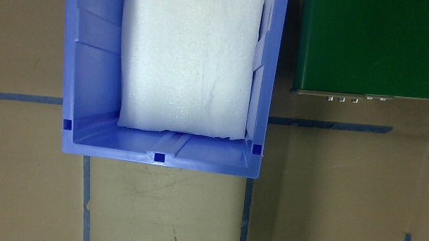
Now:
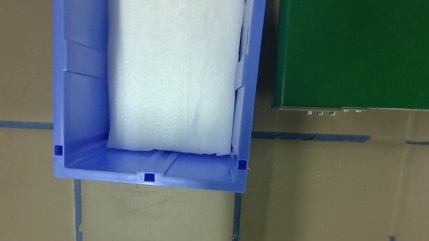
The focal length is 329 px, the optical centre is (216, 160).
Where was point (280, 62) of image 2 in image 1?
[303, 43]
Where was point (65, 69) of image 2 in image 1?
[76, 39]
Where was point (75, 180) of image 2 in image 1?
[84, 158]
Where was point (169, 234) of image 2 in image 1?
[177, 217]
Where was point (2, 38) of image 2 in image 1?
[15, 8]
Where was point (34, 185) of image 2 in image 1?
[44, 160]
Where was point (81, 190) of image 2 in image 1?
[90, 168]
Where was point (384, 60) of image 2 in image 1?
[415, 46]
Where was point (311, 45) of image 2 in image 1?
[338, 25]
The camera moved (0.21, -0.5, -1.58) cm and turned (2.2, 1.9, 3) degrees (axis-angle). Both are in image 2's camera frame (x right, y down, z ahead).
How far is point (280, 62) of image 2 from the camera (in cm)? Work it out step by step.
Same point in image 1: (303, 43)
Lens distortion: small
Corrected for the turn = (303, 43) rotated by (-2.2, -1.9, -3) degrees = (285, 54)
Disparity in y = 54 - 62 = -8 px, too small to triangulate
Depth ~ 39.6 cm
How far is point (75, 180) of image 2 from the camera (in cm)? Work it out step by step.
Same point in image 1: (84, 158)
Lens distortion: small
Corrected for the turn = (84, 158) rotated by (-2.2, -1.9, -3) degrees = (71, 178)
Disparity in x = 71 - 75 = -4 px, too small to triangulate
Depth ~ 49.9 cm
